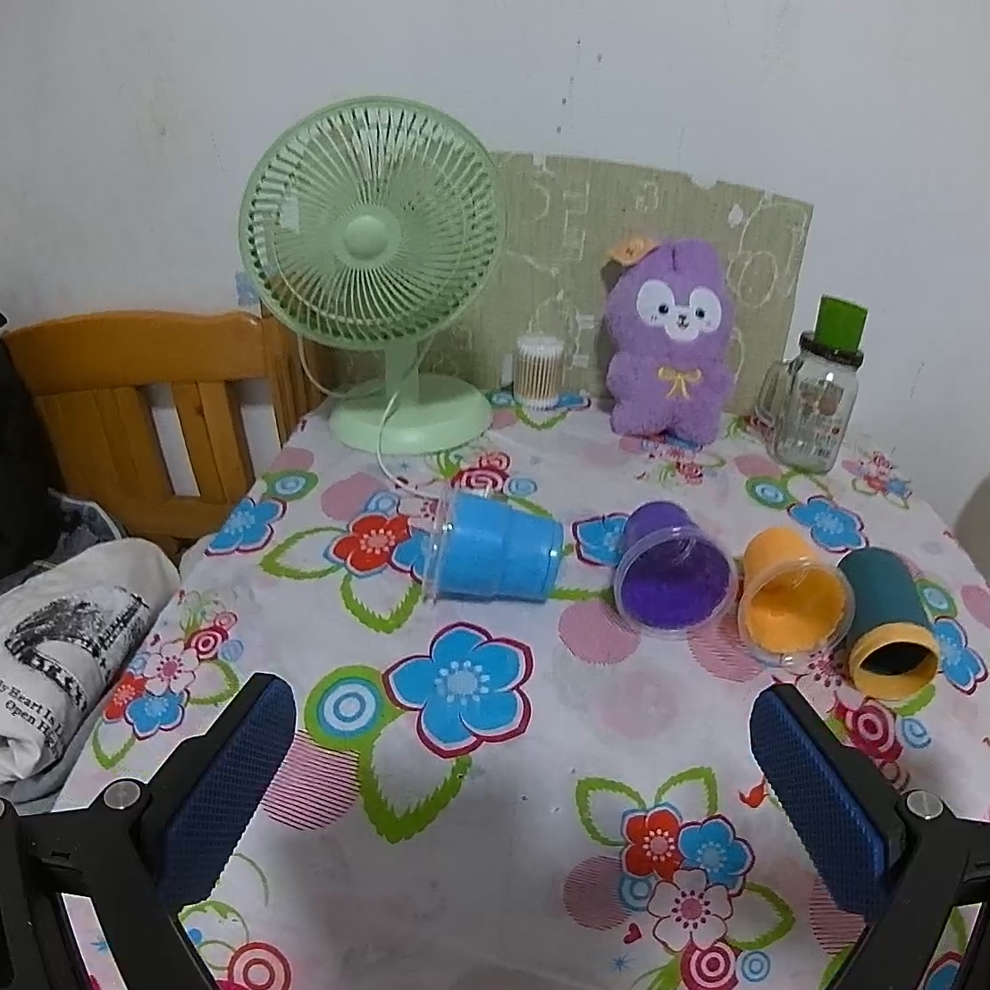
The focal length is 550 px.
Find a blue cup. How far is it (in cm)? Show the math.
Position in the image: (491, 549)
Edges: (429, 543), (560, 559)
Span in pixels = √((560 - 429)² + (559 - 543)²) = 132 px
Real span ≈ 8.0 cm
Depth = focal length × real span / span in pixels = 550 × 8.0 / 132 = 33.3 cm
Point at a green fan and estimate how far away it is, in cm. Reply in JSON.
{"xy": [372, 214], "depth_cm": 34.6}
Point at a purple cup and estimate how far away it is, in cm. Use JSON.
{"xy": [675, 582], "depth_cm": 37.3}
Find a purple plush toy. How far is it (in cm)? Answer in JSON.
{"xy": [670, 307], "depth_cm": 51.4}
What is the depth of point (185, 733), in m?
0.255
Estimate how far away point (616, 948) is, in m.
0.184
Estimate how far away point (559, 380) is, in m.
0.606
